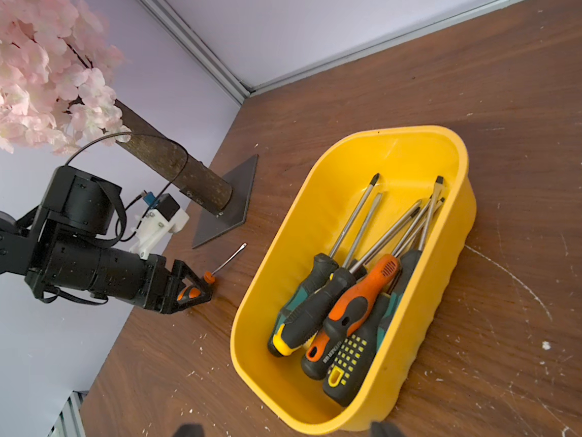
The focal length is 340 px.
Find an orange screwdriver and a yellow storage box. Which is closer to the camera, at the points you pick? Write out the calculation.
Orange screwdriver: at (193, 292), depth ≈ 51.2 cm
Yellow storage box: at (413, 155), depth ≈ 31.7 cm
Depths: 31.7 < 51.2
Answer: yellow storage box
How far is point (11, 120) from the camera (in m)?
0.404
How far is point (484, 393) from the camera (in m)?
0.233
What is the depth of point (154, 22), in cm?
70.3
